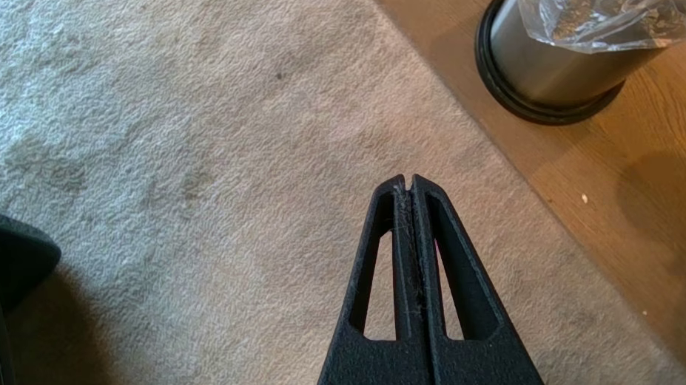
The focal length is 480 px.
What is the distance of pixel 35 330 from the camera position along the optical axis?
660 millimetres

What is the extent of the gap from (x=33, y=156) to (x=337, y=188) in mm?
430

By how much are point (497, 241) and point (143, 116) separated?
0.53 m

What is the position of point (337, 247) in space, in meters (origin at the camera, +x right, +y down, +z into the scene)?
(-0.006, 0.078, 0.673)

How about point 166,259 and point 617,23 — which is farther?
point 166,259

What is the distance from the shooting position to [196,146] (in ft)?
2.31

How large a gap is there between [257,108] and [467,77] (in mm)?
310

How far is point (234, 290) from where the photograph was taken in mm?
663

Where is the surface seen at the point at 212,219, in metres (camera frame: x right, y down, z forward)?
(-0.180, 0.039, 0.682)

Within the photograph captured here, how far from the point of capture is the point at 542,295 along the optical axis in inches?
25.85

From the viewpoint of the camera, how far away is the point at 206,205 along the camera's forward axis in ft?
2.25

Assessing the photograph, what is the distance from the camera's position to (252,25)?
2.423ft

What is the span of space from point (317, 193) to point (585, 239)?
15.26 inches

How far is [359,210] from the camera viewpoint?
2.225 ft

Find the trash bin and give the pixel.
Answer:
[559, 55]

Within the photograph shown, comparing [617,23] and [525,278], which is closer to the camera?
[617,23]

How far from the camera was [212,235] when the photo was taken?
2.224ft
